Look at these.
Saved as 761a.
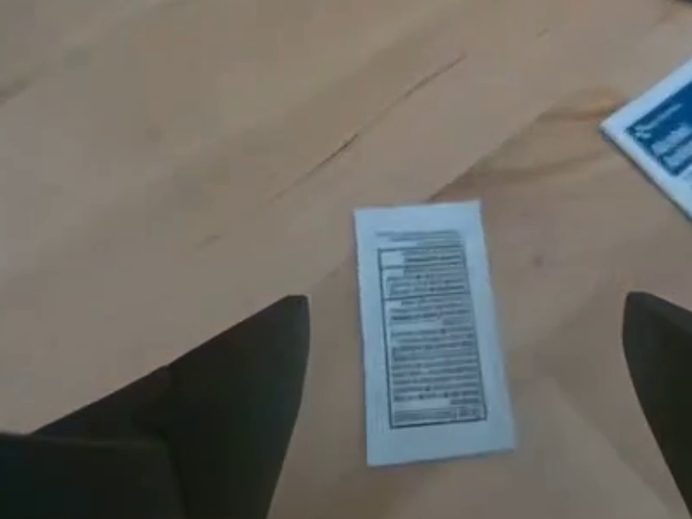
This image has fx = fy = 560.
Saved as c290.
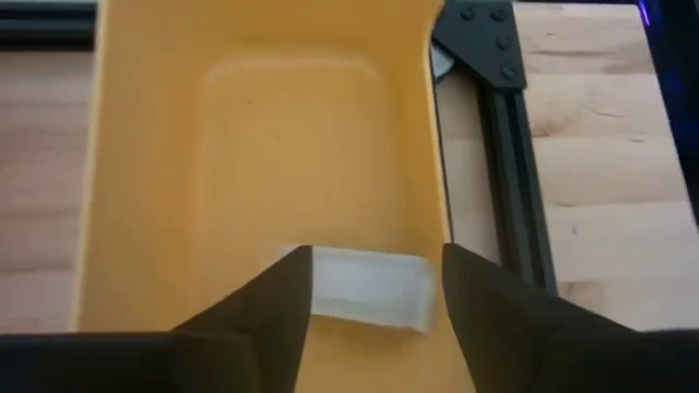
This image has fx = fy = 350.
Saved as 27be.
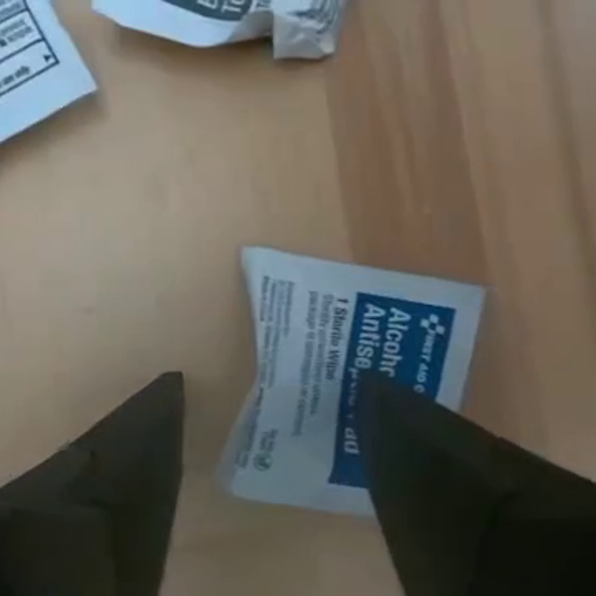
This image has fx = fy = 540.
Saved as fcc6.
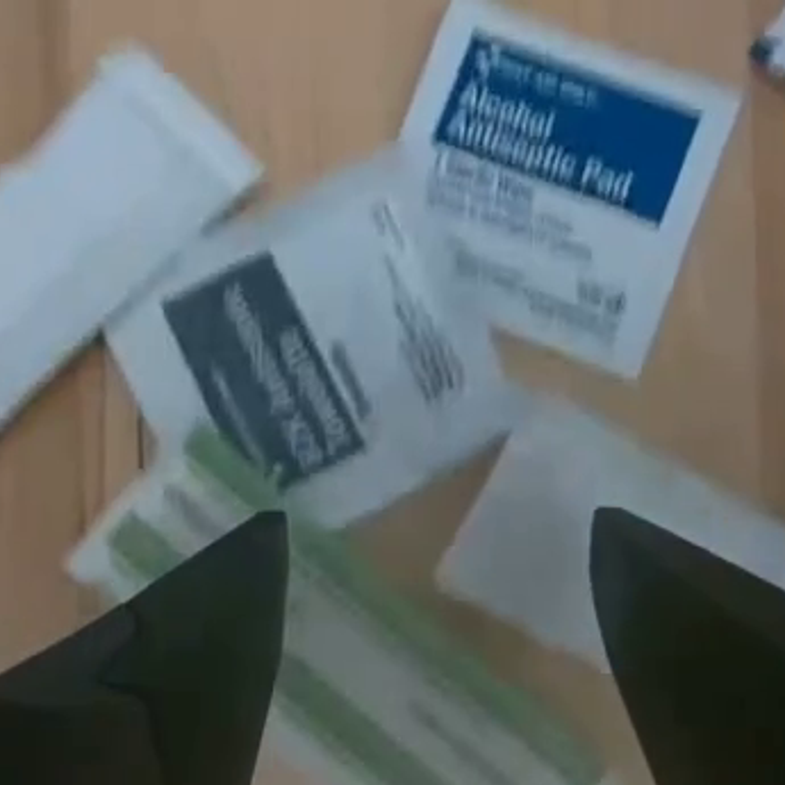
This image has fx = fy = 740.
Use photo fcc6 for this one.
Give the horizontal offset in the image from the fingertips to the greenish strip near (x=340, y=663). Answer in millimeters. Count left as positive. 16
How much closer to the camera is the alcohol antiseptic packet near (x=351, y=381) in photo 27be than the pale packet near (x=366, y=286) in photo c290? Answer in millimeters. 48
